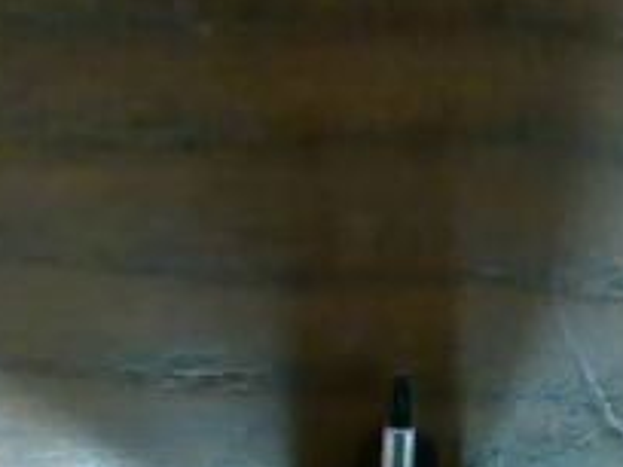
the spot at pixel (545, 257) depth from viewpoint = 0.07 m
the spot at pixel (465, 315) depth from viewpoint = 0.08 m
the spot at pixel (480, 4) depth from viewpoint = 0.06 m
the spot at pixel (432, 315) depth from viewpoint = 0.08 m
the spot at pixel (316, 62) depth from viewpoint = 0.07 m
the spot at pixel (352, 13) depth from viewpoint = 0.07 m
the spot at pixel (138, 41) camera distance = 0.07 m
